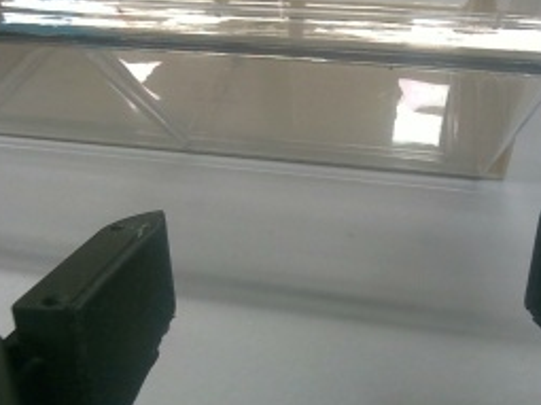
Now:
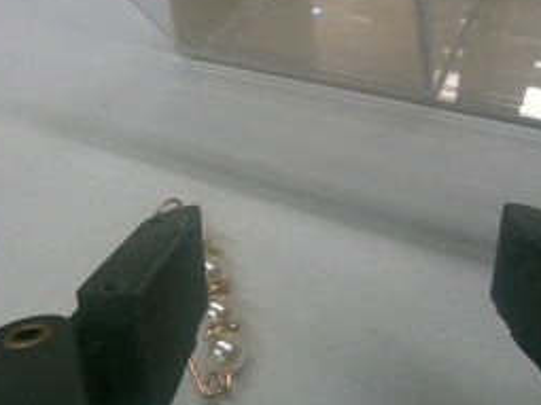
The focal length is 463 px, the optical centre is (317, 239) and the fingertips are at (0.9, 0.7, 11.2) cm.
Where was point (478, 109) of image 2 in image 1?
[232, 150]
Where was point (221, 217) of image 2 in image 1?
out of view
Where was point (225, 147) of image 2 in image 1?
out of view
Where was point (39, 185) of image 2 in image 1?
out of view
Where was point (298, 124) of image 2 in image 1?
[62, 188]
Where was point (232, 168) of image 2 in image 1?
out of view
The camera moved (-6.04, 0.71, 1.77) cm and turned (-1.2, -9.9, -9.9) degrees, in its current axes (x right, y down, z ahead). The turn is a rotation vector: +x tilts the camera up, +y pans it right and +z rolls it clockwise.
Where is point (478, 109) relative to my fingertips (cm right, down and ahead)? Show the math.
Match in image 1: (232, 150)
Lens distortion: small
With the camera's turn undone = (232, 150) rotated by (1.2, 9.9, 9.9) degrees = (330, 135)
Disparity in x = 330 - 478 = -148 px
Pixels from centre = 330 - 317 = 13 px
Depth = (focal length × move right - pixels from centre × move ahead) / disparity = (463 × (-6.04) - 13 × 1.77) / (-148) = (-2796.52 - 23.01) / (-148) = -2819.53 / (-148) = 19.1 cm
Right of the camera = (x - centre x) × depth / focal length = (478 - 317) × 19.1 / 463 = 6.6 cm
Down from the camera = (y - centre y) × depth / focal length = (109 - 239) × 19.1 / 463 = -5.4 cm
Offset = (right, down, depth) - fingertips = (6.6, -5.4, 19.1) - (0.9, 0.7, 11.2) = (5.7, -6.1, 7.9) cm
Is that point where the fingertips would close? no
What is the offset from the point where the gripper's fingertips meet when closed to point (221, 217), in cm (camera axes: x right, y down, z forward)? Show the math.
Match in image 1: out of view, so can't triangulate
Depth ≈ 16.9 cm
Right of the camera = (x - centre x) × depth / focal length = (221 - 317) × 16.9 / 463 = -3.5 cm
Down from the camera = (y - centre y) × depth / focal length = (217 - 239) × 16.9 / 463 = -0.8 cm
Offset = (right, down, depth) - fingertips = (-3.5, -0.8, 16.9) - (0.9, 0.7, 11.2) = (-4.4, -1.5, 5.7) cm
Is that point where the fingertips would close? no
